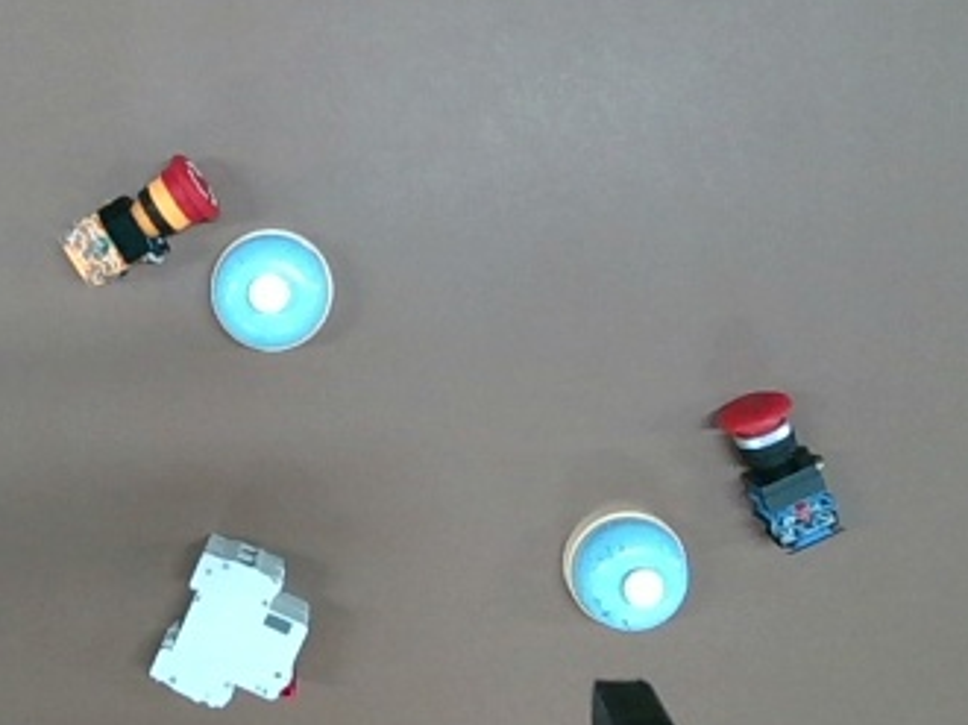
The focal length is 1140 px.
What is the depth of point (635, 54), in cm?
59.1
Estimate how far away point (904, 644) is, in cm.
61.7
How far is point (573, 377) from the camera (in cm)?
60.7
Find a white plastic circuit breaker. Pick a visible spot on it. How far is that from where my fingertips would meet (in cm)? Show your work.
Where the fingertips would meet: at (257, 705), depth ≈ 16.4 cm
White plastic circuit breaker: at (239, 638), depth ≈ 58.7 cm
Forward = object depth - fingertip depth = 58.7 - 16.4 = 42.3 cm
Right of the fingertips ≈ -3.7 cm
Down from the fingertips ≈ 11.9 cm
Distance = sqrt(forward^2 + right^2 + down^2) = sqrt(42.3^2 + (-3.7)^2 + 11.9^2) = 44.1 cm
